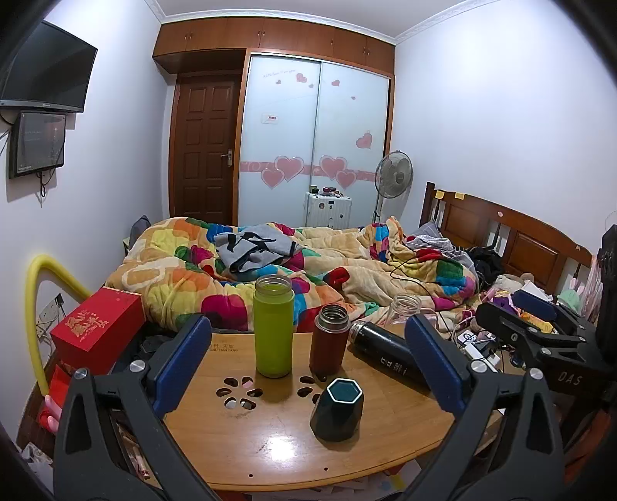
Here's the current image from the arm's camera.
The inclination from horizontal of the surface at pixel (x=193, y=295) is 34 deg.
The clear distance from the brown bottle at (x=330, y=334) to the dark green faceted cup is 0.085 m.
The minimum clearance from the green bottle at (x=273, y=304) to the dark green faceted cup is 0.102 m.
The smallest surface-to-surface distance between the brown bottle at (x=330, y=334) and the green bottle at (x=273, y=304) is 0.034 m.
